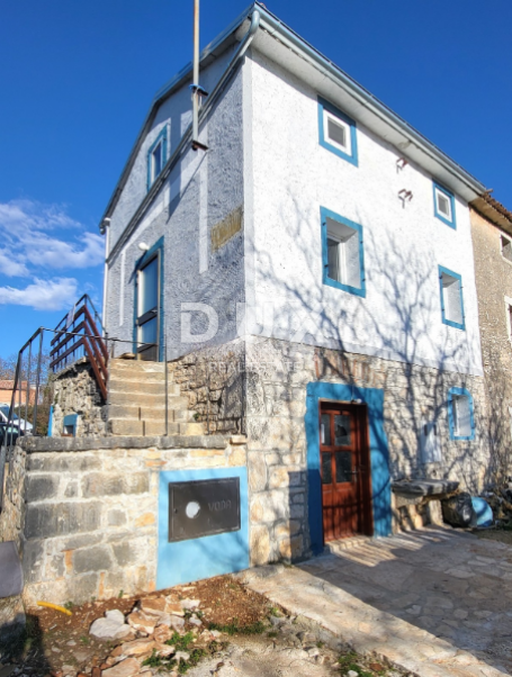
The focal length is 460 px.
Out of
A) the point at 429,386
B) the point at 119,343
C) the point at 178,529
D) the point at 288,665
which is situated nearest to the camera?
the point at 288,665

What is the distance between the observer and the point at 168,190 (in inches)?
315

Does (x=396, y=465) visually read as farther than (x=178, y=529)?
Yes

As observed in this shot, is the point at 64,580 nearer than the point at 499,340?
Yes

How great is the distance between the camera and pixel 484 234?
421 inches

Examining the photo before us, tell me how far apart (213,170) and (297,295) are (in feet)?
7.37

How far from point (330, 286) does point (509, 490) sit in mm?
5945

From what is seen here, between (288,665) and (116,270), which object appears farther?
(116,270)

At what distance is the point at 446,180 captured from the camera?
30.7 feet

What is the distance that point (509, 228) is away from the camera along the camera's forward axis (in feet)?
37.9

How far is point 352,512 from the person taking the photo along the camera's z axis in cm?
631

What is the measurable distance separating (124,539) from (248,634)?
1296mm

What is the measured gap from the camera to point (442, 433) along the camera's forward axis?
26.4 feet

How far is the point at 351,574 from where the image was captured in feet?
15.8

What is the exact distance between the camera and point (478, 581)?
4.63 metres

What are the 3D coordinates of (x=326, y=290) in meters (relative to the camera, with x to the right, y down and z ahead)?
(0.97, -0.66, 6.36)

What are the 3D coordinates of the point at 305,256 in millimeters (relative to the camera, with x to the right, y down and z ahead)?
(660, -1087, 6176)

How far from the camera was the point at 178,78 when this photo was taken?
318 inches

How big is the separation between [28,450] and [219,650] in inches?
81.0

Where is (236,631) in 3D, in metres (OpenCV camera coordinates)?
(-0.15, 2.25, 3.55)

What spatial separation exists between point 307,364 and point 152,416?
2.07m

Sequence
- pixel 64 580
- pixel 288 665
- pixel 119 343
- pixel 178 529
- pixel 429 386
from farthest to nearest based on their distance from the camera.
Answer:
1. pixel 119 343
2. pixel 429 386
3. pixel 178 529
4. pixel 64 580
5. pixel 288 665

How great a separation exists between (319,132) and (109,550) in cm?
610
